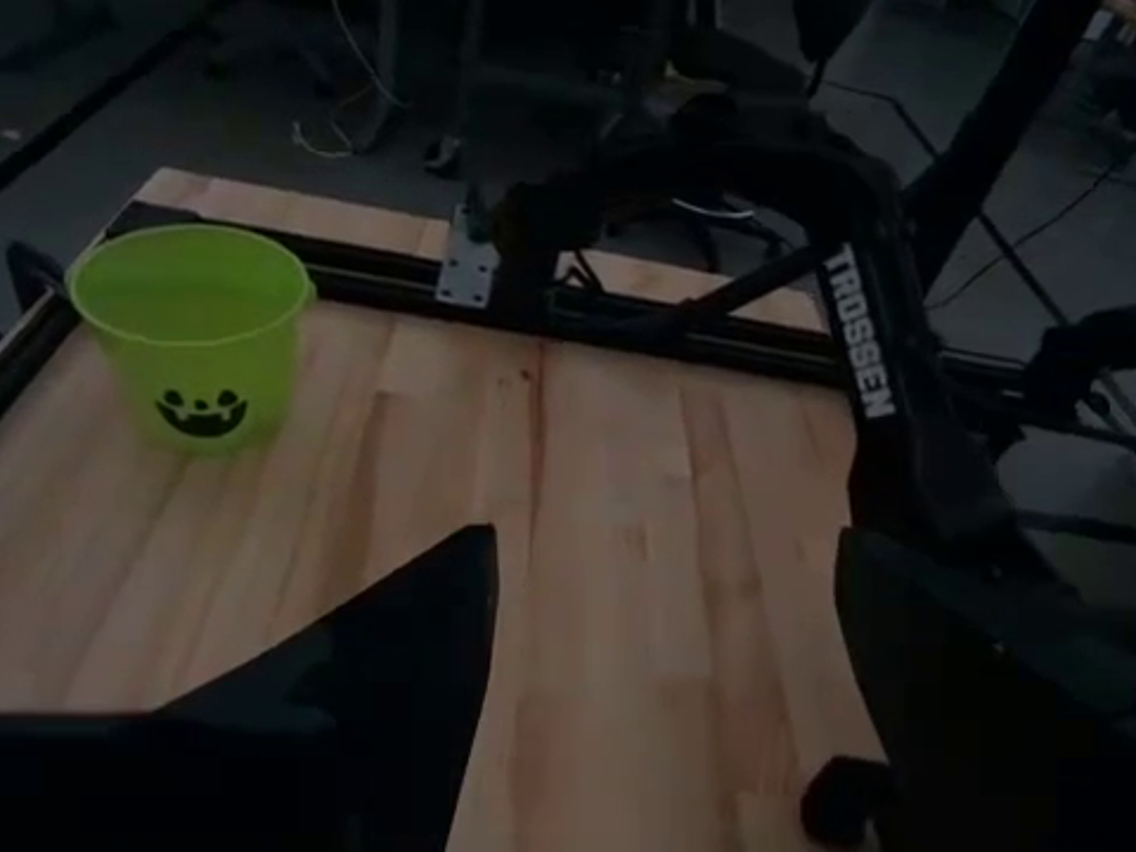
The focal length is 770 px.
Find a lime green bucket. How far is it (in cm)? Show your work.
Location: (188, 292)
Endpoints: (157, 229), (270, 431)
Span in pixels = √((270 − 157)² + (431 − 229)²) = 231 px
Physical span ≈ 16.7 cm
Distance from the camera = focal length × physical span ÷ span in pixels = 770 × 16.7 ÷ 231 = 55.7 cm
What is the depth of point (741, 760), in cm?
49.9
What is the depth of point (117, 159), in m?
2.388
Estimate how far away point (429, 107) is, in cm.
311.8
